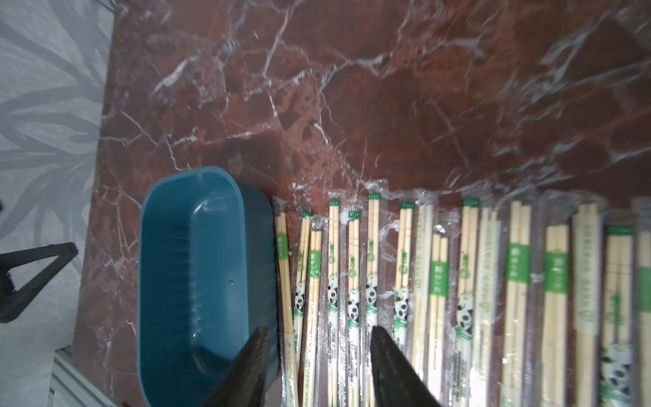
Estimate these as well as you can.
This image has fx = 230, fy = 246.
[request] Left/right offset of the teal storage box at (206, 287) with respect to the end effector? Report lengths in centimetres. Roughly is fine. Write numbers in words.
[reply] Fifteen centimetres left
[request] How far forward until the jaws are level with the teal storage box? Report lengths in centimetres. Roughly is fine. Write numbers in words.
[reply] Sixteen centimetres
